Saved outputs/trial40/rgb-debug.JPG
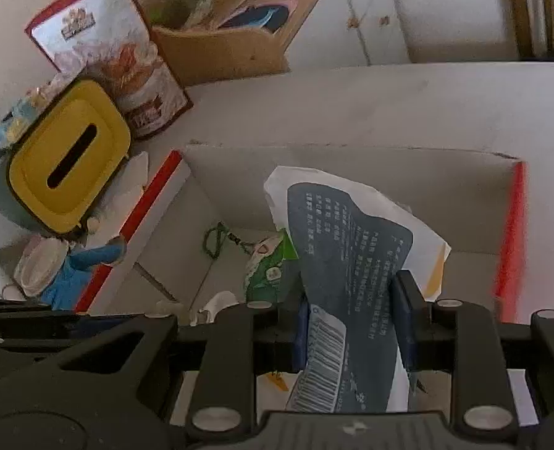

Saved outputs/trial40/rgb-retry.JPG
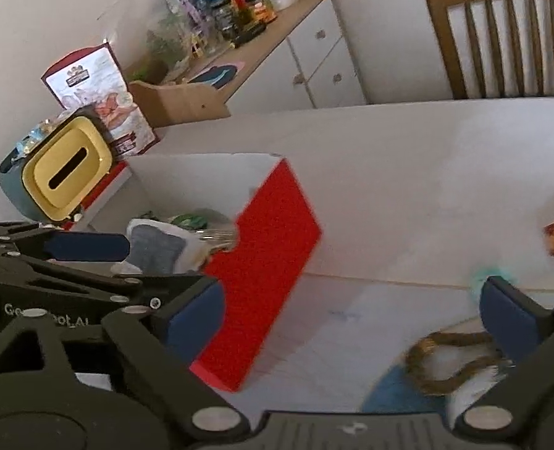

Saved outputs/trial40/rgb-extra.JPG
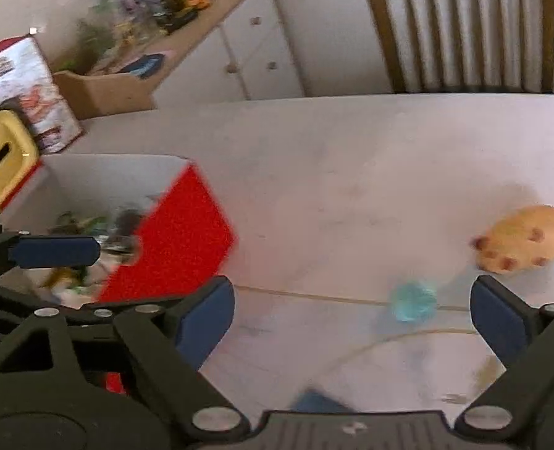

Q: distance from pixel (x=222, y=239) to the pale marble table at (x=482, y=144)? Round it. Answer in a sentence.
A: The distance separating pixel (x=222, y=239) and the pale marble table at (x=482, y=144) is roughly 0.29 meters.
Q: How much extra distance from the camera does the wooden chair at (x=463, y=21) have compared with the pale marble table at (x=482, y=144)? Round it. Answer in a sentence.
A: Behind the pale marble table at (x=482, y=144), at a greater camera distance, sits the wooden chair at (x=463, y=21), by 0.53 meters.
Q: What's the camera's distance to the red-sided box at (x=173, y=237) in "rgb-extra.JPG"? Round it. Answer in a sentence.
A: The red-sided box at (x=173, y=237) in "rgb-extra.JPG" has a depth from the camera of 0.40 meters.
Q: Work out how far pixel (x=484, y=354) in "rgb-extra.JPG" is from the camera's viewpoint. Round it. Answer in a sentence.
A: Along the camera's viewing axis, pixel (x=484, y=354) in "rgb-extra.JPG" is 0.31 meters out.
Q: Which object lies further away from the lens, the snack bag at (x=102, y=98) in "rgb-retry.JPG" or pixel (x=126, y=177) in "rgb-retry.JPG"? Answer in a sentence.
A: Ranking the snack bag at (x=102, y=98) in "rgb-retry.JPG" and pixel (x=126, y=177) in "rgb-retry.JPG" by depth, the farther comes out as the snack bag at (x=102, y=98) in "rgb-retry.JPG".
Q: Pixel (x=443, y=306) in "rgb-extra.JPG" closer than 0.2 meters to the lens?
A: no
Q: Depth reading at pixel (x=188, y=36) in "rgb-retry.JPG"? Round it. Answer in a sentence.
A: Seen from the camera, pixel (x=188, y=36) in "rgb-retry.JPG" lies at a depth of 1.03 meters.
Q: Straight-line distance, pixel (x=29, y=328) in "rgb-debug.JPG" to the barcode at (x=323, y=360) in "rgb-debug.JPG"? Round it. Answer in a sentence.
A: The direct distance between pixel (x=29, y=328) in "rgb-debug.JPG" and the barcode at (x=323, y=360) in "rgb-debug.JPG" works out to 0.17 meters.
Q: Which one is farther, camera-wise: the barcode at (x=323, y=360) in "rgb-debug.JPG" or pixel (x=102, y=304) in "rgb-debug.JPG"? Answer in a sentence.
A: Comparing the barcode at (x=323, y=360) in "rgb-debug.JPG" with pixel (x=102, y=304) in "rgb-debug.JPG", the object at greater depth is pixel (x=102, y=304) in "rgb-debug.JPG".
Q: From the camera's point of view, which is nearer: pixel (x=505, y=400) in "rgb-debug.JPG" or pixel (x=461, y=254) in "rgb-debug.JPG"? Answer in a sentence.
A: Looking at pixel (x=505, y=400) in "rgb-debug.JPG" and pixel (x=461, y=254) in "rgb-debug.JPG", the camera sits closer to pixel (x=505, y=400) in "rgb-debug.JPG".
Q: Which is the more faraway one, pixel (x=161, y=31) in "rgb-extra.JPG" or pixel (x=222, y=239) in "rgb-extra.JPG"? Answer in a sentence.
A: Of pixel (x=161, y=31) in "rgb-extra.JPG" and pixel (x=222, y=239) in "rgb-extra.JPG", the one with the larger depth is pixel (x=161, y=31) in "rgb-extra.JPG".
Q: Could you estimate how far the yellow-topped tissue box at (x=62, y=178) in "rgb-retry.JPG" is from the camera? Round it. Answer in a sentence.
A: The distance from the camera to the yellow-topped tissue box at (x=62, y=178) in "rgb-retry.JPG" comes out to 0.75 meters.
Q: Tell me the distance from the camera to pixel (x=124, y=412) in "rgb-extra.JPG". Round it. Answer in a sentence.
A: The estimated depth of pixel (x=124, y=412) in "rgb-extra.JPG" from the camera is 0.06 meters.
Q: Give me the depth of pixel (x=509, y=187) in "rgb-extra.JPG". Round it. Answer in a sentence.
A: Pixel (x=509, y=187) in "rgb-extra.JPG" sits 0.40 meters from the camera.
